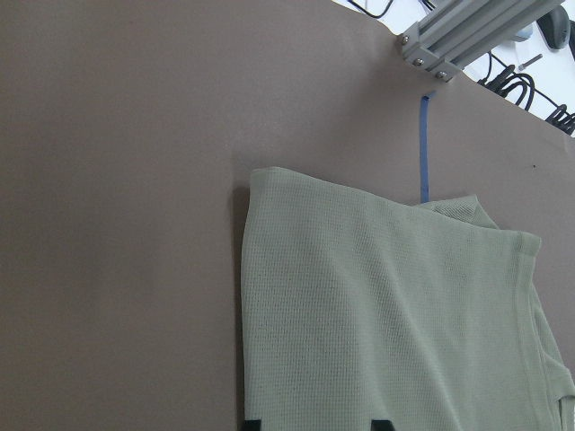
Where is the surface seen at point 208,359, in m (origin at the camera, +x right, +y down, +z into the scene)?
(-0.048, 0.086, 0.253)

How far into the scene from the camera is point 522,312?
41.1 cm

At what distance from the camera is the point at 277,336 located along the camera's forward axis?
0.908 ft

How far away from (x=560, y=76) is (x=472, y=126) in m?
0.523

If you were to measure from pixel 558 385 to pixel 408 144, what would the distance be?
0.917ft

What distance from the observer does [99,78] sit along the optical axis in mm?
266

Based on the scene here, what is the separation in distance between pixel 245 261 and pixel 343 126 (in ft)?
0.512

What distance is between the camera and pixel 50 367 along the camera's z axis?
213mm

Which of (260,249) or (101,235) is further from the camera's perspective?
(260,249)

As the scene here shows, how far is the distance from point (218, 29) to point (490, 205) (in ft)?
1.045

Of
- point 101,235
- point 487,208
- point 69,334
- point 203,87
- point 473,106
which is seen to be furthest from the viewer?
point 473,106

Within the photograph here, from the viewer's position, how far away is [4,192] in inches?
8.79

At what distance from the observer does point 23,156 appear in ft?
0.763

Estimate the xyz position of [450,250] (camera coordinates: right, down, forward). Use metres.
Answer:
(0.149, 0.030, 0.384)

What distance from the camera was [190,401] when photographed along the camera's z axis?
241mm

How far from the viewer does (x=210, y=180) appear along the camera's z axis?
0.286 metres

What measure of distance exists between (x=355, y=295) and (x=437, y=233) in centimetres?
11.5

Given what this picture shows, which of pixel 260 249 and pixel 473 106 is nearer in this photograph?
pixel 260 249

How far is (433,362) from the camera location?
0.337 m

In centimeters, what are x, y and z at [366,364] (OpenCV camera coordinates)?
(5.7, 10.7, 30.4)

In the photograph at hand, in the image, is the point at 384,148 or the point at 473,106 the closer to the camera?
the point at 384,148

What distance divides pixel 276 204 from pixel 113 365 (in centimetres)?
14.5

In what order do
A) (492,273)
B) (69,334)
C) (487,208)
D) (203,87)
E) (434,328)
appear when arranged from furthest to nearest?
(487,208) > (492,273) > (434,328) > (203,87) > (69,334)
